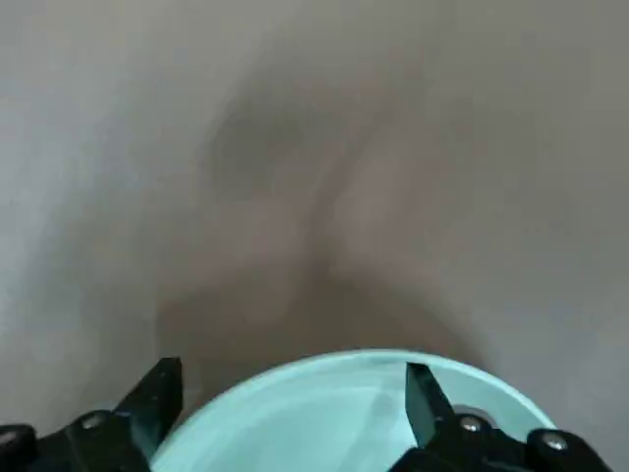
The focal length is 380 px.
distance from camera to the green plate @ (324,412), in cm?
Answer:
15.4 cm
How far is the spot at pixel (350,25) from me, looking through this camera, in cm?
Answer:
14.2 cm
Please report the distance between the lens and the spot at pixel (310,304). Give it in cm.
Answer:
15.8 cm
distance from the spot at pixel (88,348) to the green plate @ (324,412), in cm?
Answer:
9.7 cm
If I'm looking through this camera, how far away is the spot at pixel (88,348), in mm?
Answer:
148 mm
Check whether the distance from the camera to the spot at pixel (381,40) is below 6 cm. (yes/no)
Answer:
no
